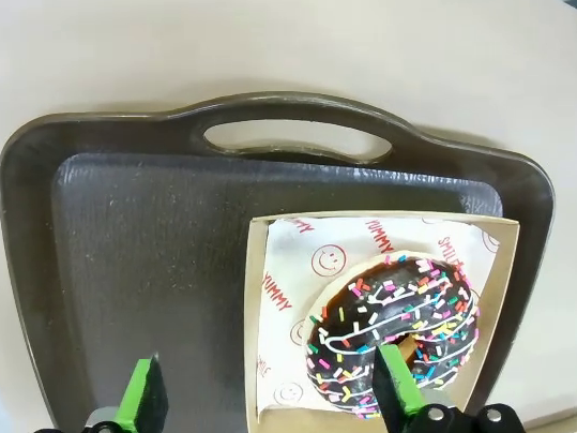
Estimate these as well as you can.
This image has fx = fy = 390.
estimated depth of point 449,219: 0.177 metres
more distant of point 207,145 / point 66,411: point 66,411
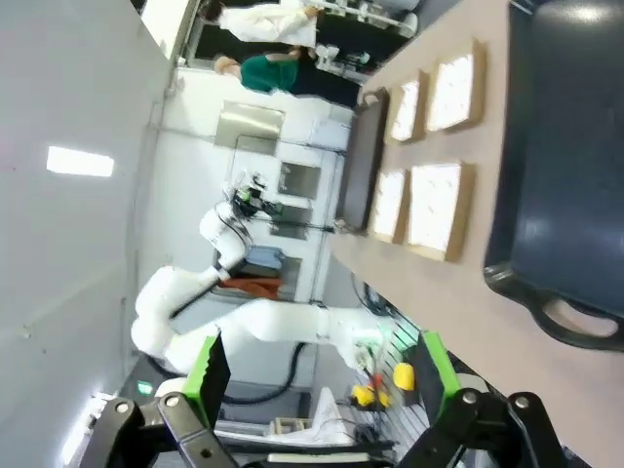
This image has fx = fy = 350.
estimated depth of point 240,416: 4.226 metres
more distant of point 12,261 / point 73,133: point 73,133
